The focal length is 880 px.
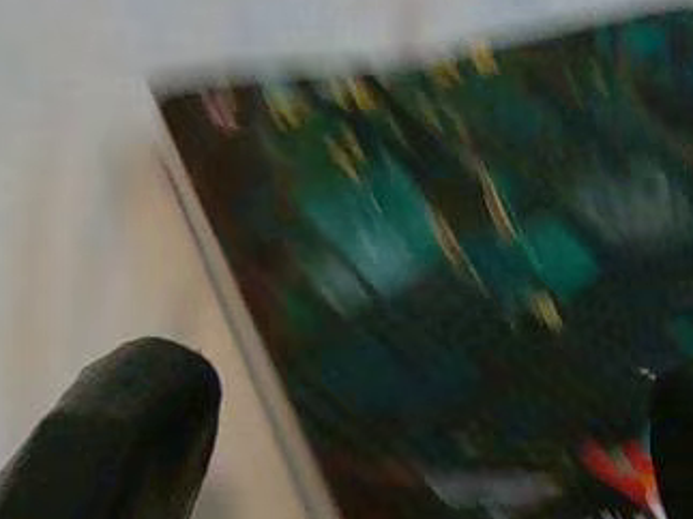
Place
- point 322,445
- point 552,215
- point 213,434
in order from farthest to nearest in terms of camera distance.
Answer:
point 552,215 > point 322,445 > point 213,434

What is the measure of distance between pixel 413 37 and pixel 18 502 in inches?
7.01

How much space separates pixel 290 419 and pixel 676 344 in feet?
0.238

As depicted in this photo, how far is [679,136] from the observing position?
197 millimetres

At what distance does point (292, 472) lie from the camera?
0.485 ft

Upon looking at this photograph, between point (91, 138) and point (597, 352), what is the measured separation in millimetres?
117

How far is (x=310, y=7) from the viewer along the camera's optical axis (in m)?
0.229

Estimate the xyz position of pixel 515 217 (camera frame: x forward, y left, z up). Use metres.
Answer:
(0.178, -0.035, 0.008)

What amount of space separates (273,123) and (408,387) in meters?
0.071

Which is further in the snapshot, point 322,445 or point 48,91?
point 48,91

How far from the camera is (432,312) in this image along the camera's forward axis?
0.529 ft

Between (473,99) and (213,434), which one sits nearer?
(213,434)

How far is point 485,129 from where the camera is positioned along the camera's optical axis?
0.638 ft

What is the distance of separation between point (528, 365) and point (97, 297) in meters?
0.083

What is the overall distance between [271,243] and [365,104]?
0.045 m

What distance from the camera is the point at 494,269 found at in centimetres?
16.9

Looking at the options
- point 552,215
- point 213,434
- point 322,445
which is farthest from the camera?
point 552,215

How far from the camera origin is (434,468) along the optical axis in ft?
0.466

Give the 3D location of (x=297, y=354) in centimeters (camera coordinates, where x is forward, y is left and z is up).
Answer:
(15.5, 0.9, -1.7)

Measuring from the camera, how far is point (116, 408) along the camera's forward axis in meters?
0.081

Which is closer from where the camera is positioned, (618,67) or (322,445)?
(322,445)

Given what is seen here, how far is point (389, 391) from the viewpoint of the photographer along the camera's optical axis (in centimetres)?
15.1

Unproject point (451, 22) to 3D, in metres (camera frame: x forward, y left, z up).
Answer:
(0.227, -0.027, 0.060)
